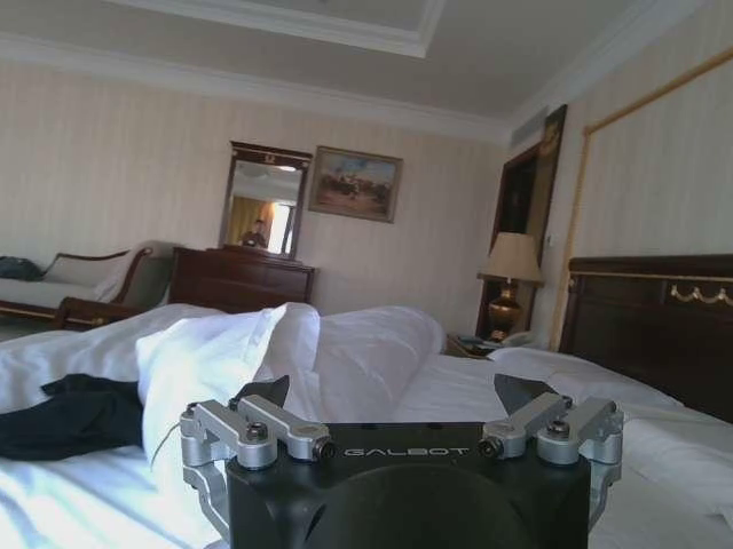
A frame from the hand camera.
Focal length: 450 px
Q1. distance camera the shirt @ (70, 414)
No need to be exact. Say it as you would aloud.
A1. Sixty-nine centimetres.

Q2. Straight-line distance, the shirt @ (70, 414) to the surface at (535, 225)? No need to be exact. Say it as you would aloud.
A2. Three hundred ten centimetres.

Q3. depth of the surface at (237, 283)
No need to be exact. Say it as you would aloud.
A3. Three hundred seventy centimetres.

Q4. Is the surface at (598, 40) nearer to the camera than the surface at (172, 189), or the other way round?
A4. The surface at (598, 40).

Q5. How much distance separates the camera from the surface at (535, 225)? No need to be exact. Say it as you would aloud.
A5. Three hundred twenty-four centimetres.

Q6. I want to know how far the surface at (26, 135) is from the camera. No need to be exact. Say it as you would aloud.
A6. Four hundred centimetres.

